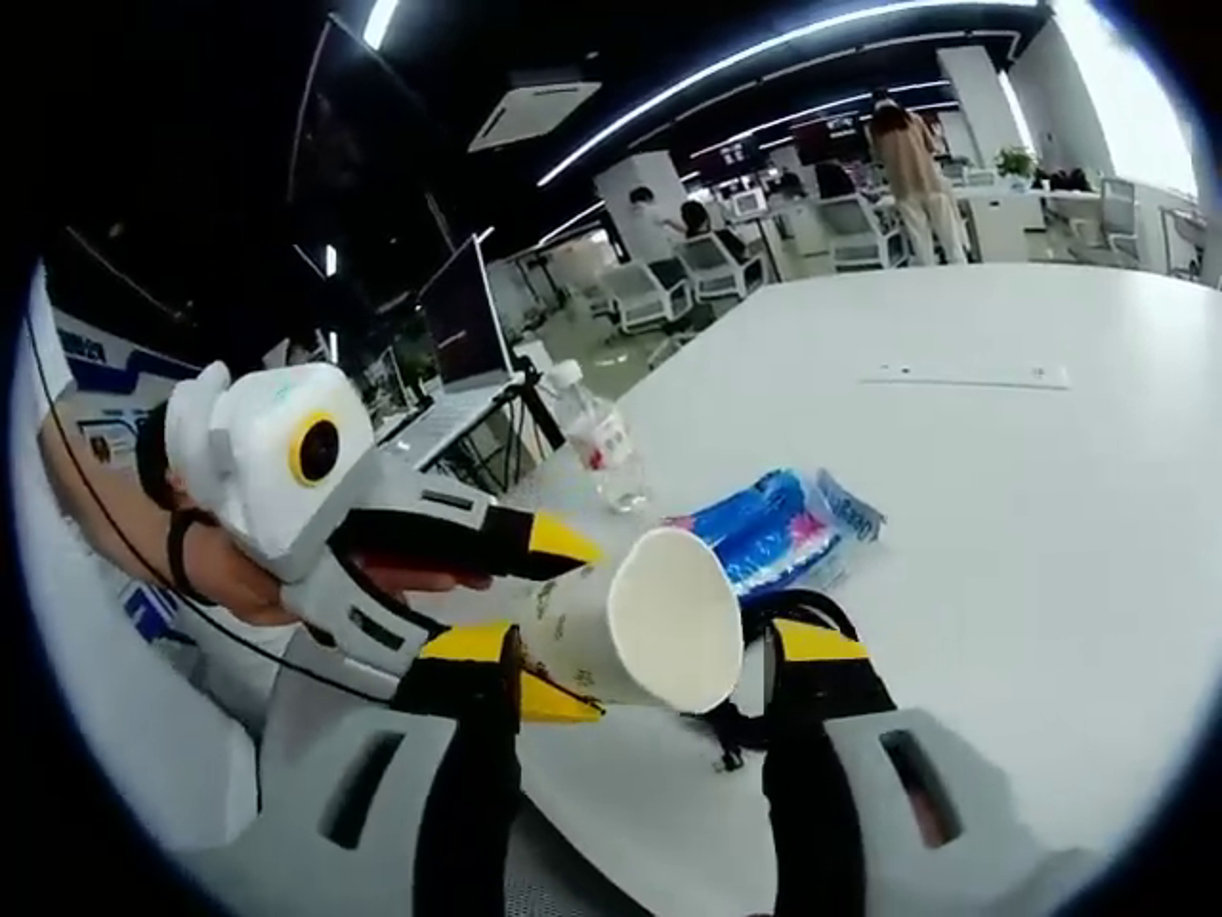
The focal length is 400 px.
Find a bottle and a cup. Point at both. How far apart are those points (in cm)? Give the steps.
Bottle: at (592, 425), depth ≈ 39.5 cm
Cup: at (642, 629), depth ≈ 10.4 cm
Difference in the image plane ≈ 8.1 cm
Depth difference = 39.5 − 10.4 = 29.1 cm
Total distance = √(difference in the image plane² + depth difference²) = √(8.1² + 29.1²) = 30.2 cm
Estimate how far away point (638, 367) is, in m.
3.451
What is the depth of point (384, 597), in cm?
12.3
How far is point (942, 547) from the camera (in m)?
0.225
